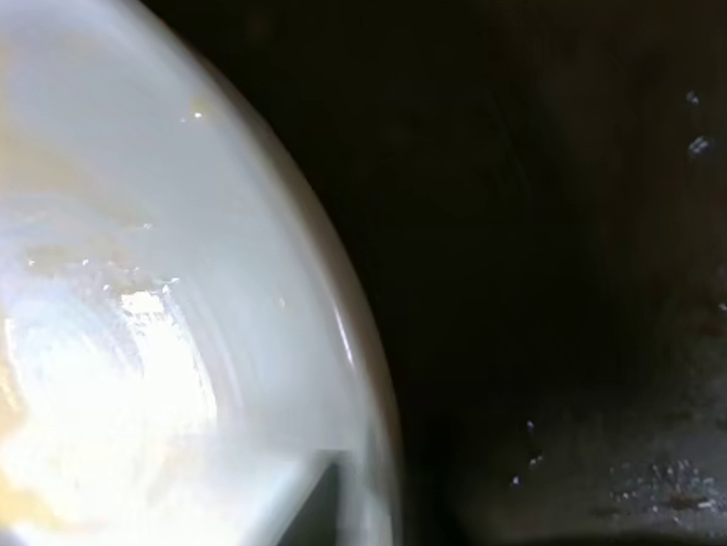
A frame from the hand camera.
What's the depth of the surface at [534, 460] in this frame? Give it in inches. I'd say 3.4 inches.
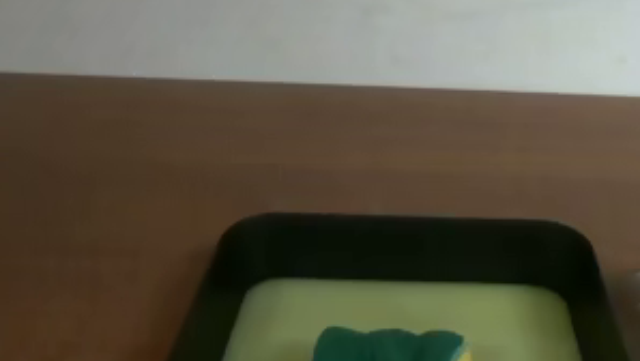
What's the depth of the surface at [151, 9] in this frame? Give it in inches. I'd say 25.4 inches.
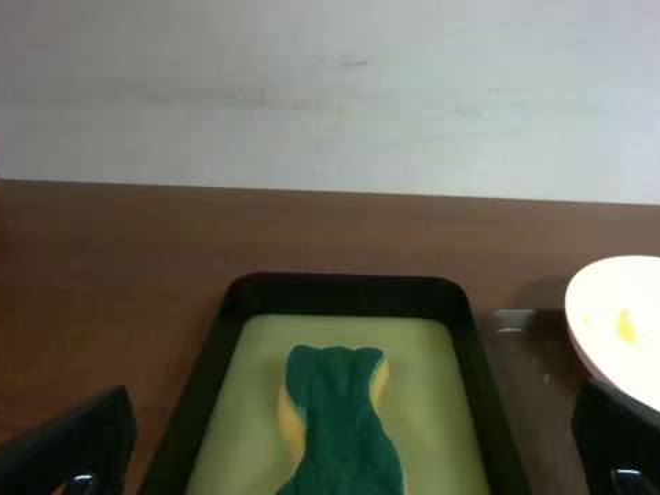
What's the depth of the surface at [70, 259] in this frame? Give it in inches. I'd say 19.1 inches.
